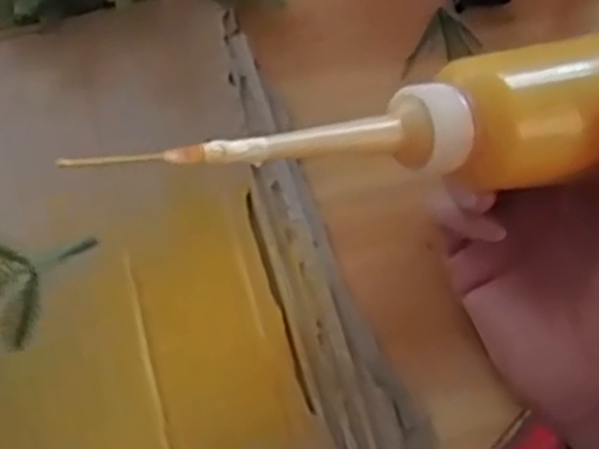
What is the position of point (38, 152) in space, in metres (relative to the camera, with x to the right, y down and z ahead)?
(-0.113, -0.032, 0.370)

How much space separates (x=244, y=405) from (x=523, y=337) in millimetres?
106

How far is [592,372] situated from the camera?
0.299 meters

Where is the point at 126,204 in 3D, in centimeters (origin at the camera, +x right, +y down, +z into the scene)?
(-7.2, -0.9, 35.9)

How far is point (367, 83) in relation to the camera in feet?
1.296

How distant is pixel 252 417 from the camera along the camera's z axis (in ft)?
1.063

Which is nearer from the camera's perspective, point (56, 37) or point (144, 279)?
point (144, 279)

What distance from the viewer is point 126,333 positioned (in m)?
0.335

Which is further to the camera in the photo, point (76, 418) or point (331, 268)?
point (331, 268)

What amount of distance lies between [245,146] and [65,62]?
182mm

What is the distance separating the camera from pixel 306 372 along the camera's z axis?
1.086ft

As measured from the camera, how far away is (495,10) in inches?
16.44

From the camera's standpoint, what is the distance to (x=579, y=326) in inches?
11.80

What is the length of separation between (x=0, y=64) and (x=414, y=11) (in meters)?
0.199

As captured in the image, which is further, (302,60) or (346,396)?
(302,60)

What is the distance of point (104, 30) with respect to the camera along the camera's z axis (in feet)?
1.299

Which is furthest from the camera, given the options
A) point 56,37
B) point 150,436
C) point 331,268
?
point 56,37

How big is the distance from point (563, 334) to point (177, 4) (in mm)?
233

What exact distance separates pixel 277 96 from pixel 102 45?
86 millimetres

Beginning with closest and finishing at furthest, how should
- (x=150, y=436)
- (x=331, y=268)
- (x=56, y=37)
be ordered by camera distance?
(x=150, y=436) < (x=331, y=268) < (x=56, y=37)

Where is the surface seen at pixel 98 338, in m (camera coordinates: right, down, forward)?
(-0.076, 0.042, 0.332)

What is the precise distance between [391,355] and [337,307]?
1.10 inches

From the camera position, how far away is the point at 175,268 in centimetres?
34.8
